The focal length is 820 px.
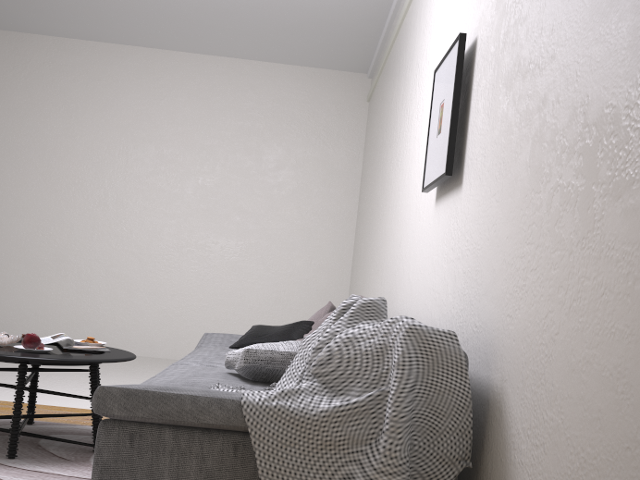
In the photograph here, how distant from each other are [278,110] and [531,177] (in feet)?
21.8

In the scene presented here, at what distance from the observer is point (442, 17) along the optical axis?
168 inches

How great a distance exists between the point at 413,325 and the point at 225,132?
21.5 feet

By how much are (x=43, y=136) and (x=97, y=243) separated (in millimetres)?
1248

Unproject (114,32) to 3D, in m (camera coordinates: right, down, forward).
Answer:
(-2.05, -2.06, 8.31)

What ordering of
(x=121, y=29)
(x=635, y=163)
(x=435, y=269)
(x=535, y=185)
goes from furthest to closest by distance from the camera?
1. (x=121, y=29)
2. (x=435, y=269)
3. (x=535, y=185)
4. (x=635, y=163)

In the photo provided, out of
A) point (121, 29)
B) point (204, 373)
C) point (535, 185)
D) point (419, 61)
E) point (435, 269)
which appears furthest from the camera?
point (121, 29)

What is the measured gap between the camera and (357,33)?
7.50 meters

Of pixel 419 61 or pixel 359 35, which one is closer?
pixel 419 61

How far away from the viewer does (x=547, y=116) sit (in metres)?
2.19

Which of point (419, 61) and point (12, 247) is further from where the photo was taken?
point (12, 247)

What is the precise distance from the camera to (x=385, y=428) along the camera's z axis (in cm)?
228

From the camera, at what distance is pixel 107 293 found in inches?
336

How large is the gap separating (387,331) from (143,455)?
0.80 m

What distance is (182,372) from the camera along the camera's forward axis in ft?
10.8

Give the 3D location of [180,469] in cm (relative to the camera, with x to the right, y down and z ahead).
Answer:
(-40, 67, 236)

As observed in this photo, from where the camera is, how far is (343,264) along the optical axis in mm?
8648

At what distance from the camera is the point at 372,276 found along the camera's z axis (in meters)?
6.38

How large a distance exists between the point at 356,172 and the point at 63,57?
3277 mm

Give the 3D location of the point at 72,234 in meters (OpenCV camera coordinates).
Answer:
(-2.57, -0.05, 8.56)

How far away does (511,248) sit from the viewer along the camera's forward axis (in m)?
2.40

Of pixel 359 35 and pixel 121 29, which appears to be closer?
pixel 359 35

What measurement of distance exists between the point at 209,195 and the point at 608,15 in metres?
7.04
